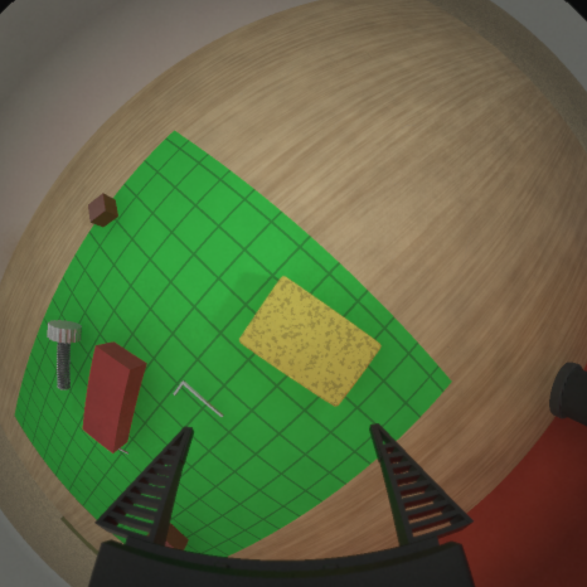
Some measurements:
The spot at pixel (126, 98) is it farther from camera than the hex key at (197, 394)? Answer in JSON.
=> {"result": true}
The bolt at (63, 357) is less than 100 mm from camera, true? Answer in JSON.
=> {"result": false}
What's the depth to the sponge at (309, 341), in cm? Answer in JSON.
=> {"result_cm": 21.7}
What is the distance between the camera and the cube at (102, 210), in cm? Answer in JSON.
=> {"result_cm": 23.2}
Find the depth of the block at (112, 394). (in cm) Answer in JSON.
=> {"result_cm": 21.6}
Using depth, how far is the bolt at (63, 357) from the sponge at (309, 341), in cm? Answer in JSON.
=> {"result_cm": 29.8}
